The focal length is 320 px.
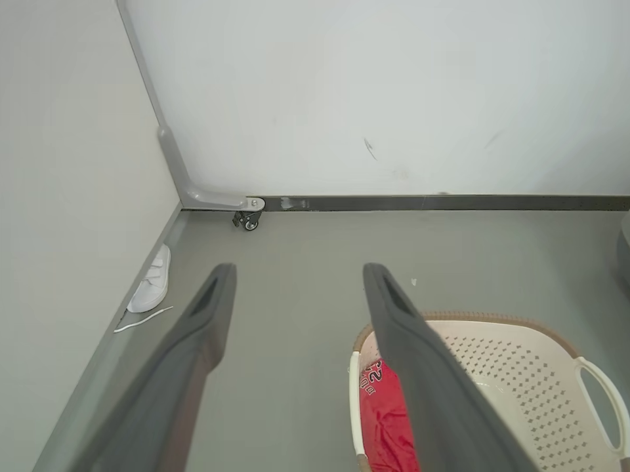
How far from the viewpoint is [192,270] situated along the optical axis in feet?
2.311

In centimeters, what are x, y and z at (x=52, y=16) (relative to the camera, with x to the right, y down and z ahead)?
(-33.5, -28.1, 37.5)

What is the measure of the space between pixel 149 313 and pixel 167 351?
0.642m

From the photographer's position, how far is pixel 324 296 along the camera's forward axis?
646 millimetres

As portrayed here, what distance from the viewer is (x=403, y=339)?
0.079m

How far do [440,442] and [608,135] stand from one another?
0.878 metres

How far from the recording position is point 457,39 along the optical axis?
1.774 feet

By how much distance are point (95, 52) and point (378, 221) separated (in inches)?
25.09

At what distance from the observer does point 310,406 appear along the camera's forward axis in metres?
0.503

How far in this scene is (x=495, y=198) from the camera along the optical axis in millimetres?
789

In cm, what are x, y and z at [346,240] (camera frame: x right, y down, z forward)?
(7.4, 1.2, 74.8)

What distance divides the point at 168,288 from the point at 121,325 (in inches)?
4.32

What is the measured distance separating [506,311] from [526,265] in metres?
0.140

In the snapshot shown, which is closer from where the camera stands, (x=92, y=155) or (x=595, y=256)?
(x=92, y=155)

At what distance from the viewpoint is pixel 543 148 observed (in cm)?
68.5

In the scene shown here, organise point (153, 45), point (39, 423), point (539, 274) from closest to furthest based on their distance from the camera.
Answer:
point (39, 423) < point (153, 45) < point (539, 274)

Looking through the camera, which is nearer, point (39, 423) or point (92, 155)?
point (39, 423)

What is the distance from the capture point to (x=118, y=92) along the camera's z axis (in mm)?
512

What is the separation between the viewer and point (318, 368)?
54.5 cm

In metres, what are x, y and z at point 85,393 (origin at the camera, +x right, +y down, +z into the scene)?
(-0.383, 0.265, 0.519)

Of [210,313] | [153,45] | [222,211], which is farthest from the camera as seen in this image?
[222,211]

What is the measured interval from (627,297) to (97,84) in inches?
40.16

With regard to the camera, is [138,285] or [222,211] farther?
[222,211]
